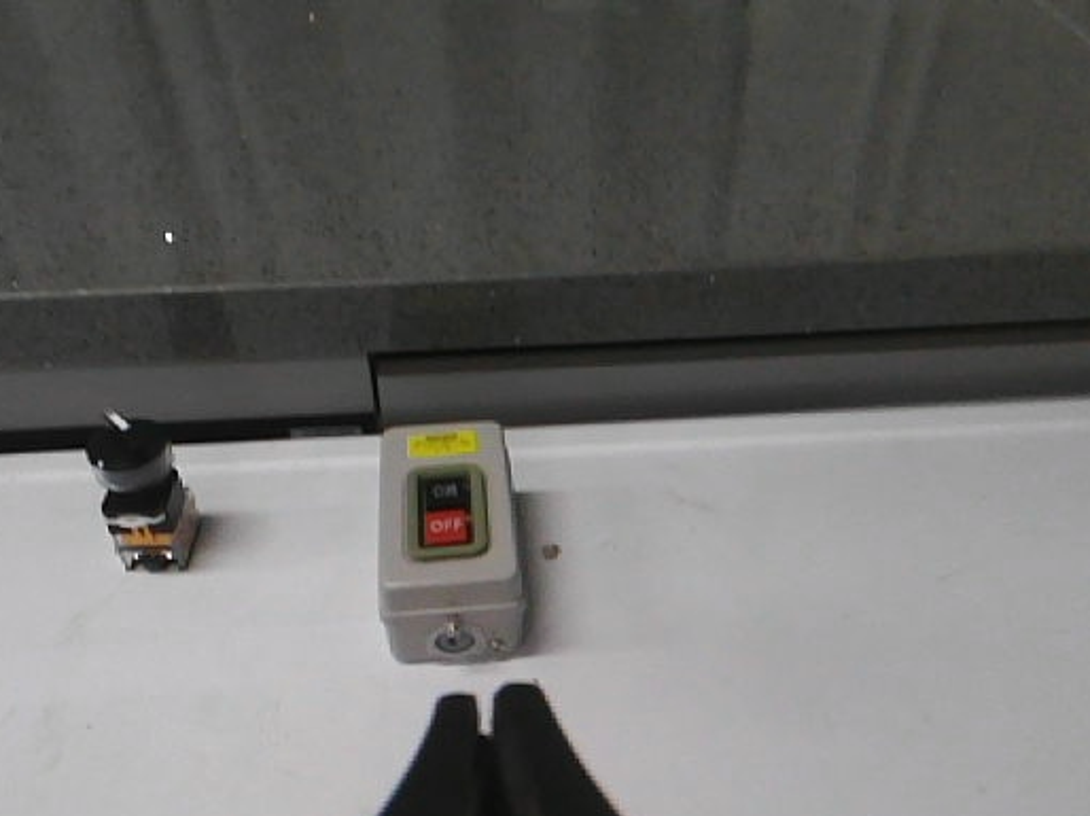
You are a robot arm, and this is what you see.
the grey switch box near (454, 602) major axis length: 10.7 centimeters
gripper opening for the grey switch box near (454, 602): 5.5 centimeters
